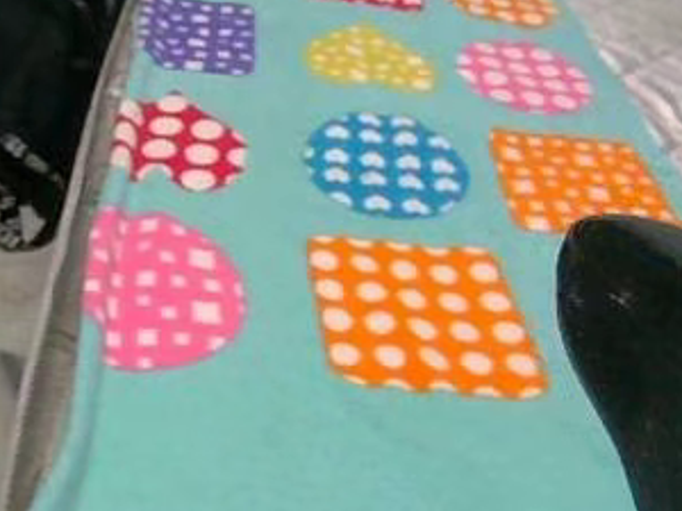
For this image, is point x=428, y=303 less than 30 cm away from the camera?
No.
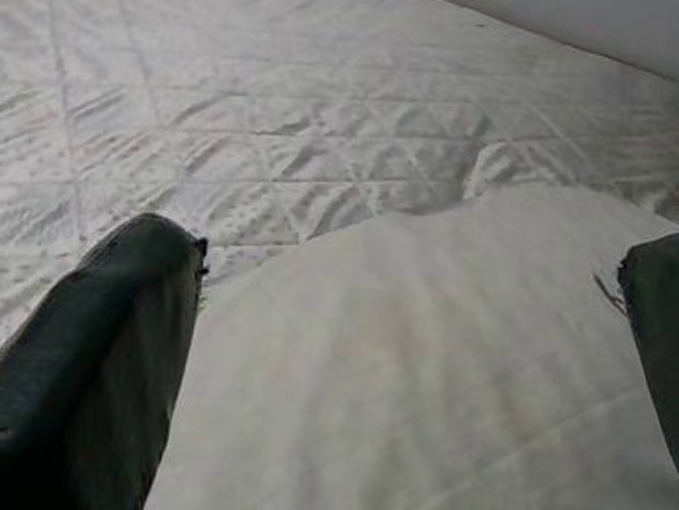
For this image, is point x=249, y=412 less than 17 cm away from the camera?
No.
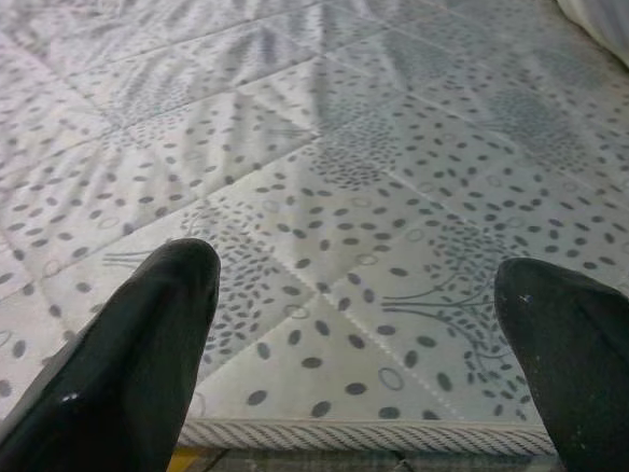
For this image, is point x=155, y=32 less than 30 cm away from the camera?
No.
